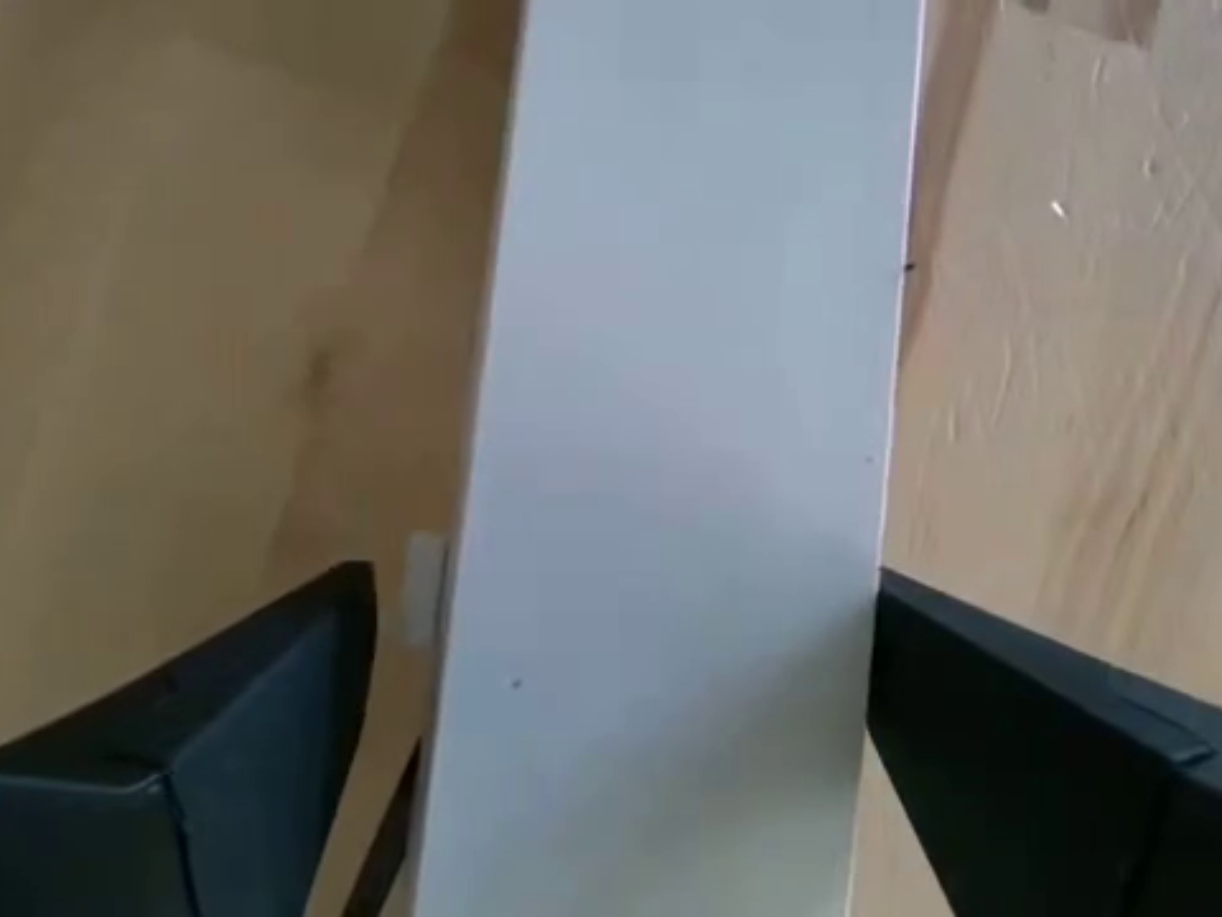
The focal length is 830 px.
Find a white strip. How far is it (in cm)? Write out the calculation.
Position in the image: (653, 711)
Endpoints: (475, 440), (883, 478)
Apparent span = √((883 - 475)² + (478 - 440)²) = 410 px
True span ≈ 4.4 cm
Distance from the camera = focal length · true span / apparent span = 830 · 4.4 / 410 = 8.9 cm
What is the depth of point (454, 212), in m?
0.145
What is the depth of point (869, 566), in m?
0.088
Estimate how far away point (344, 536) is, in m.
0.139
